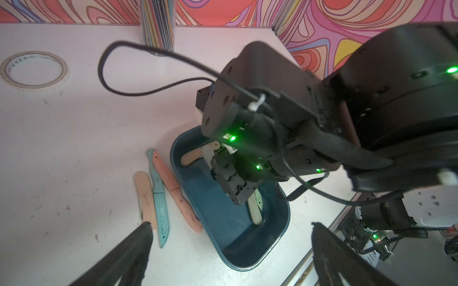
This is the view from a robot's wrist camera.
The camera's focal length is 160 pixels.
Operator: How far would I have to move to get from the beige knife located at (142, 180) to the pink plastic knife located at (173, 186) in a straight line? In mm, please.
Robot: ~55 mm
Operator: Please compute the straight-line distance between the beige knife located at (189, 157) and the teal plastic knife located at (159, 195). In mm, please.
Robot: ~88 mm
